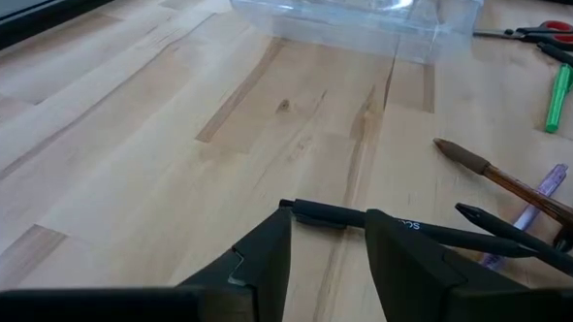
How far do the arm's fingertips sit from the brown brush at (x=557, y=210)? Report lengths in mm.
169 mm
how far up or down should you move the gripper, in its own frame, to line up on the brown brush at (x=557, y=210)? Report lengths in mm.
Down 35 mm
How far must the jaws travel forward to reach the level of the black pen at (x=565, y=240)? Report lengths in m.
0.072 m
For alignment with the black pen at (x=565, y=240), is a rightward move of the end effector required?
Yep
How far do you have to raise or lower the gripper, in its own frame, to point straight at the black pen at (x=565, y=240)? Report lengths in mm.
Down 54 mm
